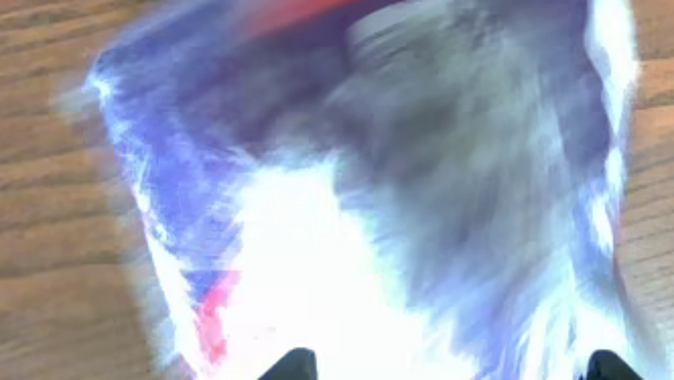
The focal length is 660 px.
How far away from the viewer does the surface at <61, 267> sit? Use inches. 8.9 in
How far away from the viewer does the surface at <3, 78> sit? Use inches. 8.5 in
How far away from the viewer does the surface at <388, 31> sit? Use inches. 6.9 in
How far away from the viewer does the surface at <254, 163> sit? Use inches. 7.1 in
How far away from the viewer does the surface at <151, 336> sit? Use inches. 9.0 in
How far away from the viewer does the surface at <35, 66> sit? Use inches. 8.5 in
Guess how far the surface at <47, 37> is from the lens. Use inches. 8.4 in
